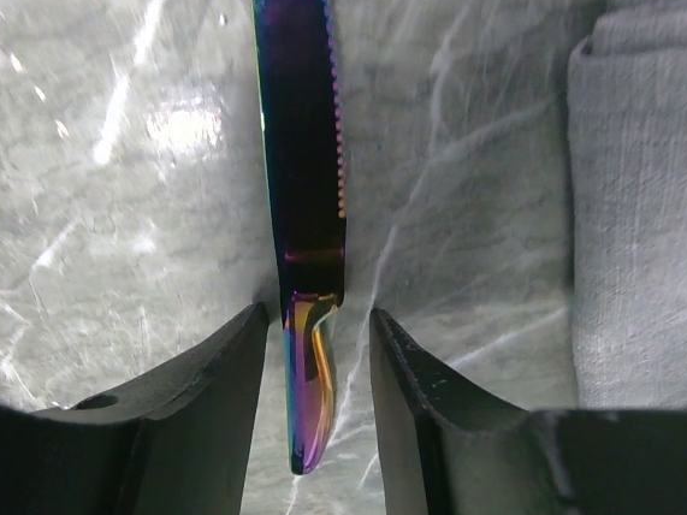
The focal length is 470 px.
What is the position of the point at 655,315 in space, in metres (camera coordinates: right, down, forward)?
(0.085, 0.016, 0.128)

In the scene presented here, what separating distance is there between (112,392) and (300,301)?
2.55 inches

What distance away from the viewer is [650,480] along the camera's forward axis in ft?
0.100

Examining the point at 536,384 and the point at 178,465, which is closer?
the point at 178,465

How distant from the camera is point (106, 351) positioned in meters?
0.162

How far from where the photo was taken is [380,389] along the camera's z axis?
0.110 m

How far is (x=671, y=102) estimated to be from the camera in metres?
0.085

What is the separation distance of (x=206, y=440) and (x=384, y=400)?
0.124ft

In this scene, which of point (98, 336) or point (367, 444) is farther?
point (367, 444)

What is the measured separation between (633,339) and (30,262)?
0.177 m

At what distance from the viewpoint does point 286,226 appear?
12.2 cm

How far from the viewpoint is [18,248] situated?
0.134 m

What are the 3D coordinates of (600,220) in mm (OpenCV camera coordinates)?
(59, -8, 109)

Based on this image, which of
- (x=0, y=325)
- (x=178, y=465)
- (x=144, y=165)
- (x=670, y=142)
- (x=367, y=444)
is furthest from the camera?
(x=367, y=444)

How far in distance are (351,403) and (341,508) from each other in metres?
0.092

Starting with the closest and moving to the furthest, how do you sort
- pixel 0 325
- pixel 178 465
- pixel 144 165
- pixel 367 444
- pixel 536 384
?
pixel 178 465
pixel 144 165
pixel 0 325
pixel 536 384
pixel 367 444

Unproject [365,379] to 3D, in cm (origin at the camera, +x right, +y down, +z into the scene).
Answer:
(0.8, 4.5, 17.2)

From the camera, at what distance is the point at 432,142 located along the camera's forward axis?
115mm

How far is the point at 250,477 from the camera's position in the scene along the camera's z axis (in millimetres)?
217

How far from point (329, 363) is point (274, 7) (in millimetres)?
108

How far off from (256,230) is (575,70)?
0.085 m

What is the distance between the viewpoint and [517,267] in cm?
14.0
